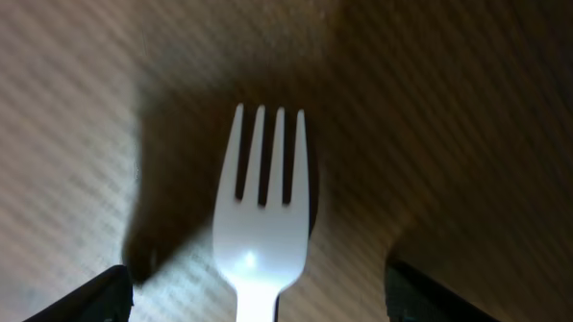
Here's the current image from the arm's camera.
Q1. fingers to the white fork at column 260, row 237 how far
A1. 2.0 cm.

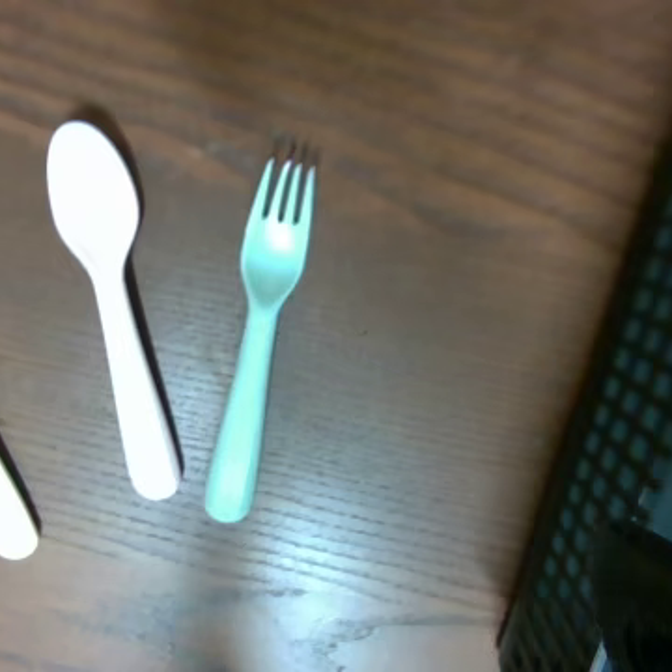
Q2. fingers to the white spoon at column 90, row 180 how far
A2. 18.0 cm.

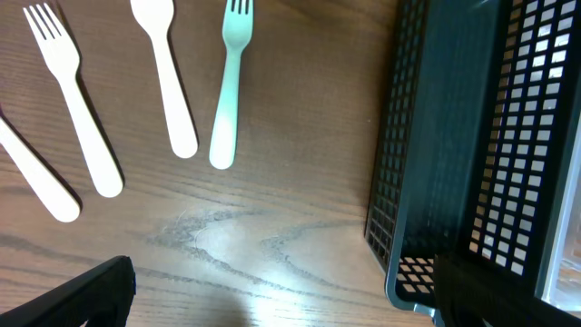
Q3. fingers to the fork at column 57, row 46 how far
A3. 27.6 cm.

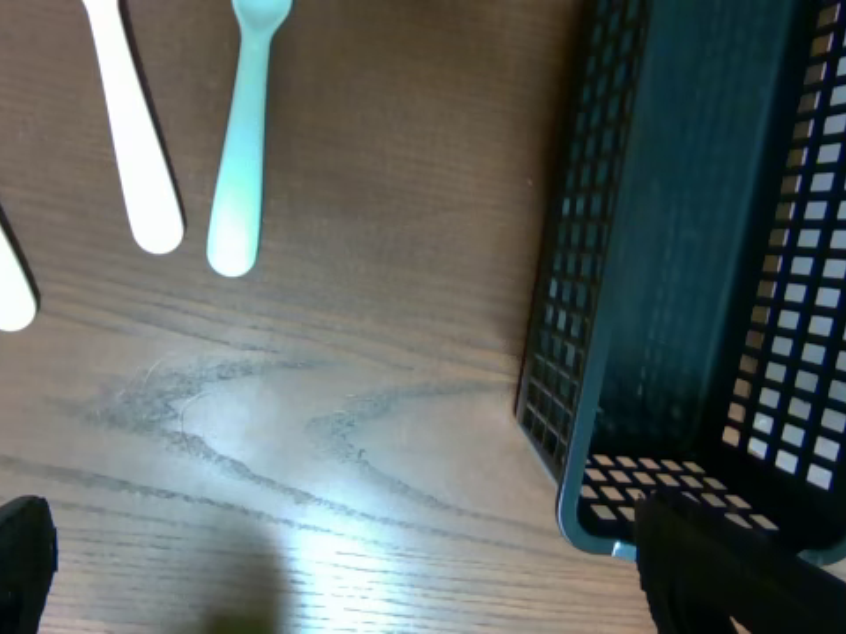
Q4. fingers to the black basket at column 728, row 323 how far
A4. 27.0 cm.

